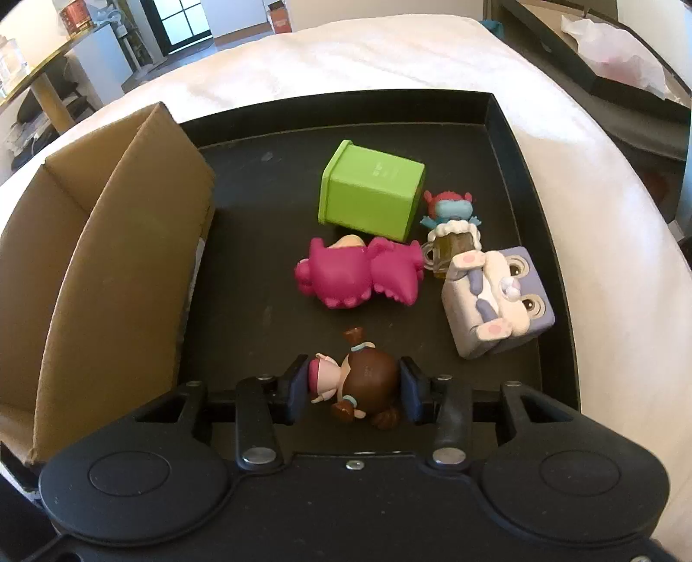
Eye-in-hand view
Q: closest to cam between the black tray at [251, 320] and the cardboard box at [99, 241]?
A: The cardboard box sits closer.
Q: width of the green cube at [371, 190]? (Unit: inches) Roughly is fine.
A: Somewhere near 2 in.
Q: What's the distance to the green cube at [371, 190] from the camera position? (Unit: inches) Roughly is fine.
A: I'd say 6 in.
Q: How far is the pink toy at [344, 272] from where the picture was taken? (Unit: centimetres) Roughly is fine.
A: 16 cm or so.
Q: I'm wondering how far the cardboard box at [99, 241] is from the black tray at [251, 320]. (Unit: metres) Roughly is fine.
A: Just about 0.10 m.
